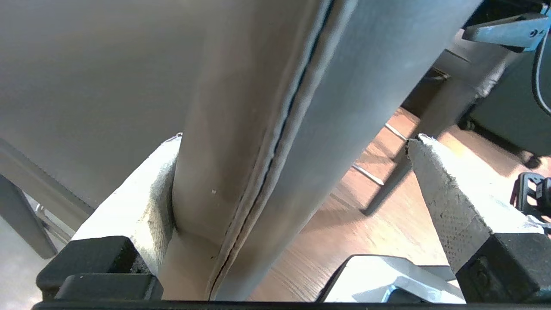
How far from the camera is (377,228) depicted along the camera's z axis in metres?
0.983

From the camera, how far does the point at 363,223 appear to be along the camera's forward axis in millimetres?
980

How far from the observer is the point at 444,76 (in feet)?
1.904

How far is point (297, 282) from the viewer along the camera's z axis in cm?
78.0

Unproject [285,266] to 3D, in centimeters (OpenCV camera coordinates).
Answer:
(2.7, 30.7, 80.1)

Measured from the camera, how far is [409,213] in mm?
1085

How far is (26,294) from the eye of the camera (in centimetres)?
60.1

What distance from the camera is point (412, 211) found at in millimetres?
1098

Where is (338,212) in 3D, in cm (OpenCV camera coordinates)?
(22.1, 18.5, 98.4)

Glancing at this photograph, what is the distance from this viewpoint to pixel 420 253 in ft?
3.225

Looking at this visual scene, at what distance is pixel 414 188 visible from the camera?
1.182 m
